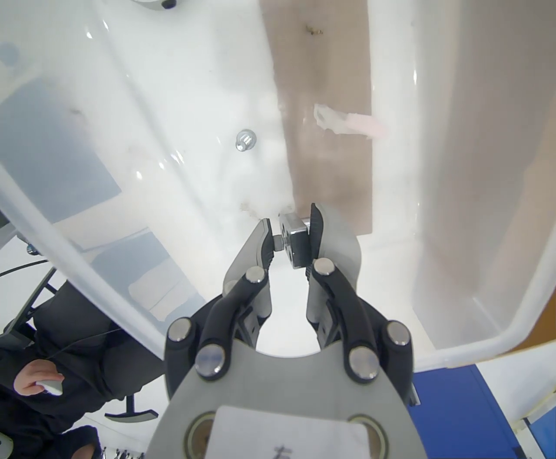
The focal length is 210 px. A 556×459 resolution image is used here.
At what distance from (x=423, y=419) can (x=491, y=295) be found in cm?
90.9

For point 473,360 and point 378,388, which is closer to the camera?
point 378,388

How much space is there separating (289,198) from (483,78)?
0.433ft

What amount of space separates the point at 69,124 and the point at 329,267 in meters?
0.20

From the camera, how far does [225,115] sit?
5.27 inches

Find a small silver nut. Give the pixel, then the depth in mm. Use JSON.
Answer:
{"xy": [246, 140], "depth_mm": 141}

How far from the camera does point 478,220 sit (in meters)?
0.12

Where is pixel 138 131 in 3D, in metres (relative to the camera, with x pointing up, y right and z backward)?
(0.061, -0.101, -0.136)

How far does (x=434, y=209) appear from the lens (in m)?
0.16

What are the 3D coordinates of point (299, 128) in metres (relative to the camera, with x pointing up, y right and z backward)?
(0.061, 0.010, -0.139)

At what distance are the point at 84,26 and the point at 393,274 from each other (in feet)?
1.00

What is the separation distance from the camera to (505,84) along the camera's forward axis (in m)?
0.09

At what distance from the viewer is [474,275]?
0.13m

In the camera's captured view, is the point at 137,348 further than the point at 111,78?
Yes

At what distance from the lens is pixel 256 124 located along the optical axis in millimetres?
137

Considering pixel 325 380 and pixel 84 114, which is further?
pixel 84 114

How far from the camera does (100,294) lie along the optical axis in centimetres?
8.3

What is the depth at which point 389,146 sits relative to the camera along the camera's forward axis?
0.477 ft
